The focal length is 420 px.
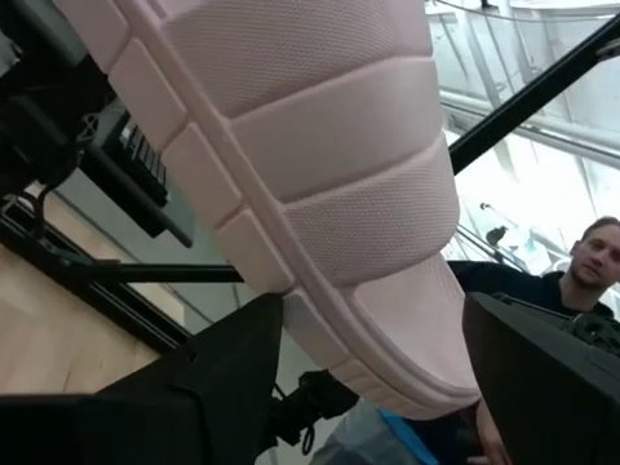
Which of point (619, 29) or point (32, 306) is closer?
point (32, 306)

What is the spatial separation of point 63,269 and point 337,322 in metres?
0.544

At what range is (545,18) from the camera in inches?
102.65

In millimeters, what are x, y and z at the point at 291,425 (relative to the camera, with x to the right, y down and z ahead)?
(-34, 357, 771)

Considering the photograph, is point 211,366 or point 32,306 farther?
point 32,306

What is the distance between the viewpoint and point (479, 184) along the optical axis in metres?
4.321

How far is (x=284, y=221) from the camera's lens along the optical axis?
4.44 inches

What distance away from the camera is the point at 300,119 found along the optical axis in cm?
10.3

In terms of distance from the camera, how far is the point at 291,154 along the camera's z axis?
0.349ft

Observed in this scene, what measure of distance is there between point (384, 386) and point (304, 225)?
57mm

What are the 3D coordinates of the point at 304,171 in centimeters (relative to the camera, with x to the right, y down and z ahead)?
(-0.1, -1.6, 10.8)

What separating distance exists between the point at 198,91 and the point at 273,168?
2.6cm

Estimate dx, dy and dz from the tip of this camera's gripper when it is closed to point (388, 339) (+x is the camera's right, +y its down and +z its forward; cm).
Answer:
(0.6, 1.1, 1.2)

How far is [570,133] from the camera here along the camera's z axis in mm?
3092

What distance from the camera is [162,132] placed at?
114 mm

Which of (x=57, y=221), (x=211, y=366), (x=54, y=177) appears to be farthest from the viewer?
(x=57, y=221)

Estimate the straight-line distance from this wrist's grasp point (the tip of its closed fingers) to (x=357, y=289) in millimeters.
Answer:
12

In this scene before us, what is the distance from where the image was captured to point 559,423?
0.065m

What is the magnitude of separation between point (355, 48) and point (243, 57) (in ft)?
0.087

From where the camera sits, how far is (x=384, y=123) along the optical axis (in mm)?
105

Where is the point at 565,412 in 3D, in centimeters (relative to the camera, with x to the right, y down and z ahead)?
(4.0, 2.9, 6.3)

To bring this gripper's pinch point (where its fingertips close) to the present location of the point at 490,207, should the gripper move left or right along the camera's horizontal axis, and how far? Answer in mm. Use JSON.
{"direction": "right", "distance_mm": 1899}

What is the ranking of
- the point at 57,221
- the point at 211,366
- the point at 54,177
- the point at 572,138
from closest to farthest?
the point at 211,366
the point at 54,177
the point at 57,221
the point at 572,138

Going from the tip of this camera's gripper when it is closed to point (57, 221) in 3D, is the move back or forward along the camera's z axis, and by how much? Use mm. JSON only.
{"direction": "forward", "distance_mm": 498}

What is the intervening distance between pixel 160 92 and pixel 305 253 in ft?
0.181

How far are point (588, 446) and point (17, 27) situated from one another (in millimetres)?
951

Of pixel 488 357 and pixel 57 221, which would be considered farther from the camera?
pixel 57 221
